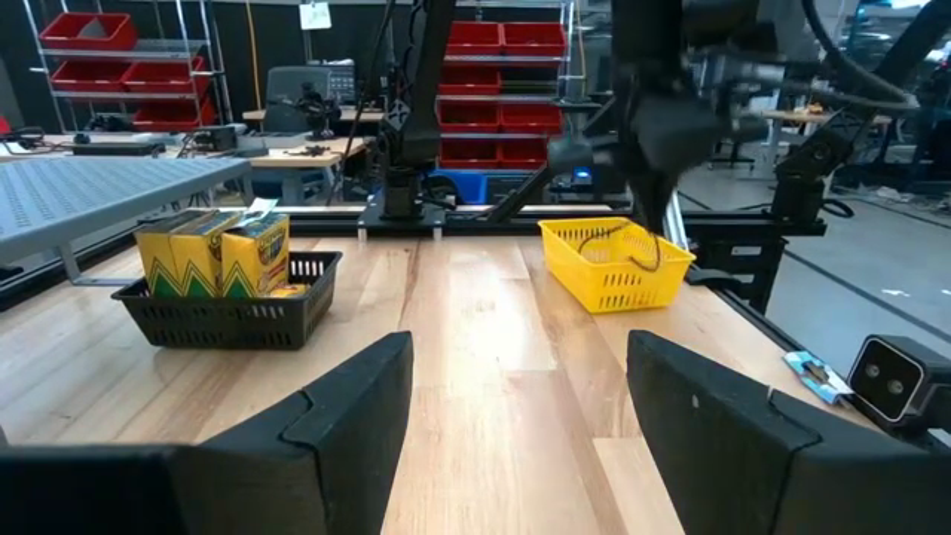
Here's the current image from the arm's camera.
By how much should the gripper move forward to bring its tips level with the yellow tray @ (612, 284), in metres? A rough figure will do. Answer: To be level with the yellow tray @ (612, 284), the gripper must still advance 0.33 m.
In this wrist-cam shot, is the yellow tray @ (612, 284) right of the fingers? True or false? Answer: True
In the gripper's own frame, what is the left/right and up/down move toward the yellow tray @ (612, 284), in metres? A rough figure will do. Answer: In gripper coordinates, pointing the fingers straight at the yellow tray @ (612, 284) calls for a shift of 0.12 m to the right and 0.11 m down.
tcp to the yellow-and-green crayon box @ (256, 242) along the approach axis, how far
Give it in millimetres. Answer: The along-axis distance from the fingertips to the yellow-and-green crayon box @ (256, 242) works out to 263 mm.
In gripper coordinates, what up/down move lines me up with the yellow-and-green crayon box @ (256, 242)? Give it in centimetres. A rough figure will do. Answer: For the arm to point straight at the yellow-and-green crayon box @ (256, 242), its up/down shift in the end effector's frame is 5 cm down.
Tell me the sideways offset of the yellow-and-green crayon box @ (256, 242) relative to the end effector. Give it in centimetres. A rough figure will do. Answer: Laterally, the yellow-and-green crayon box @ (256, 242) lies away from the gripper tips by 19 cm to the left.
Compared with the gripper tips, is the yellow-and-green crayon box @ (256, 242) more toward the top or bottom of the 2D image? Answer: The yellow-and-green crayon box @ (256, 242) is nearer the top of the 2D image than the gripper tips.
